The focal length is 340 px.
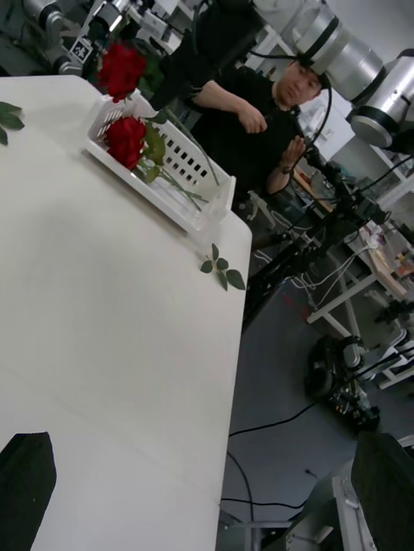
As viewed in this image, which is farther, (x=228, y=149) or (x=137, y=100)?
(x=228, y=149)

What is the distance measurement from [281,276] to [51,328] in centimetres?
88.3

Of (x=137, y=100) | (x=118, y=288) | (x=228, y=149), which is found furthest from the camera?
(x=228, y=149)

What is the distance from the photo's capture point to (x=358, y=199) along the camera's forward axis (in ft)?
3.404

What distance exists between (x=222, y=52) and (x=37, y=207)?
0.379 m

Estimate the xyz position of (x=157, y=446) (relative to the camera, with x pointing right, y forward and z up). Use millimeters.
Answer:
(-61, 430, -219)

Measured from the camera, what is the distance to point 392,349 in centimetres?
214.9

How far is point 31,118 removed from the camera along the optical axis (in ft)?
2.276

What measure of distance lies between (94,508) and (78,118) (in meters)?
0.819

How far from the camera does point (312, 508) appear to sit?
48.9 centimetres

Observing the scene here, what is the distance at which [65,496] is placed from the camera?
1.085ft

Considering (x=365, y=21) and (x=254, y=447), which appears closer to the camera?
(x=254, y=447)

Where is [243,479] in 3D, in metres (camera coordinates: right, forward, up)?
(0.169, 1.473, -0.900)

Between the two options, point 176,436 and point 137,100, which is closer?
point 176,436

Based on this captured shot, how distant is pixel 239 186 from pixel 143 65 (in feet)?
3.158

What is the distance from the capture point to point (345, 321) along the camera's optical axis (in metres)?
3.370

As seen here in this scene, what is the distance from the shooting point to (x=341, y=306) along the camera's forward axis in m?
3.585

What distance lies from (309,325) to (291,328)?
1.084ft

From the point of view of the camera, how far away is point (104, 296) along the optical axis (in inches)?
20.80

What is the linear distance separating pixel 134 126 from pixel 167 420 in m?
0.669

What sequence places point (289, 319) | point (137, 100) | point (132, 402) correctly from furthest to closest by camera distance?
point (289, 319) → point (137, 100) → point (132, 402)

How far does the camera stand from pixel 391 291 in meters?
2.543

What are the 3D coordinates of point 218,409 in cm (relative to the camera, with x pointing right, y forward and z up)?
(2.2, 54.2, -21.5)
